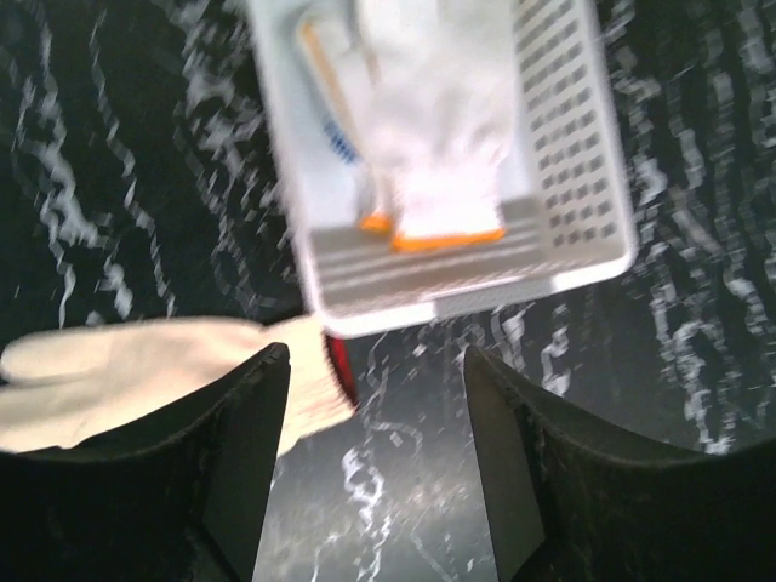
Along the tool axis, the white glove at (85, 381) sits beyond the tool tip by 2.1 in.
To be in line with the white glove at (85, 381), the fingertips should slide 6.7 in left.
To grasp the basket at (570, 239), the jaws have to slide right.
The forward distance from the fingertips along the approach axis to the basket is 6.8 in.
